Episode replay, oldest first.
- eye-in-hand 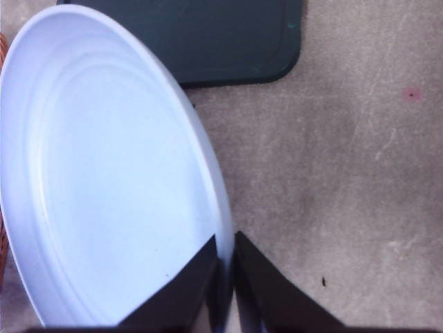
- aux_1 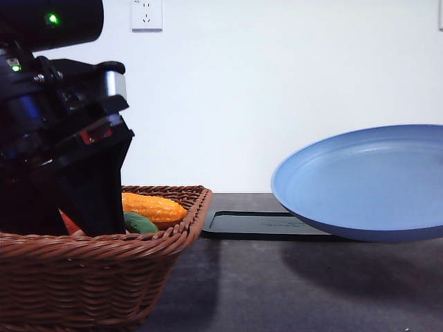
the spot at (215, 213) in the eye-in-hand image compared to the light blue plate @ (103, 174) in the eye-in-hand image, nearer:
the spot at (215, 213) in the eye-in-hand image
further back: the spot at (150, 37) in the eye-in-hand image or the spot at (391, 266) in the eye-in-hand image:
the spot at (150, 37) in the eye-in-hand image
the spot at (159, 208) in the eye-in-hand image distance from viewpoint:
15 centimeters
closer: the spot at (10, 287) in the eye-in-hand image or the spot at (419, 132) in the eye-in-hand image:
the spot at (419, 132) in the eye-in-hand image
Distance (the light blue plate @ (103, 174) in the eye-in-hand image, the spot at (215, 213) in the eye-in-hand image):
10 centimeters
